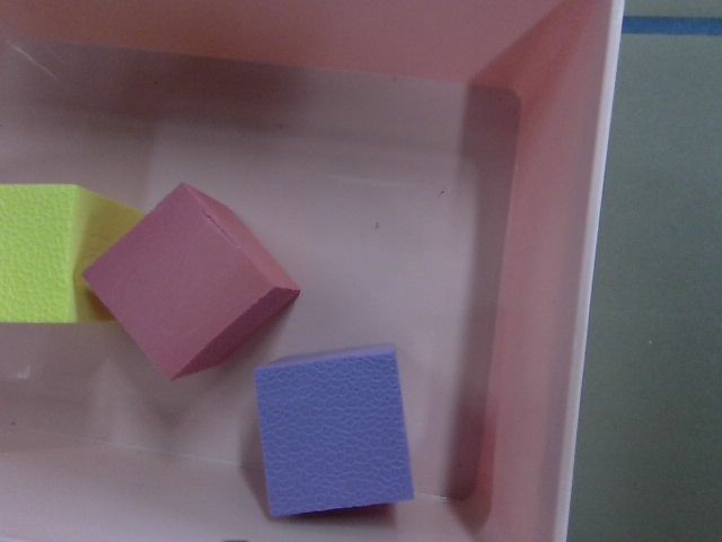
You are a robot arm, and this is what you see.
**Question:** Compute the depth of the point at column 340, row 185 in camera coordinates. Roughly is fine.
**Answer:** Approx. 0.29 meters.

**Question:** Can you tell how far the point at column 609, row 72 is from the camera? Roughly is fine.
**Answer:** Approx. 0.18 meters.

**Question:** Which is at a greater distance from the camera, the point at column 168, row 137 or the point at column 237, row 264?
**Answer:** The point at column 168, row 137.

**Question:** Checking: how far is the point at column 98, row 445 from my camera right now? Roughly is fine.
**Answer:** Approx. 0.28 meters.

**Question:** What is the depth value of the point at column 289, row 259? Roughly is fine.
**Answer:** Approx. 0.28 meters.

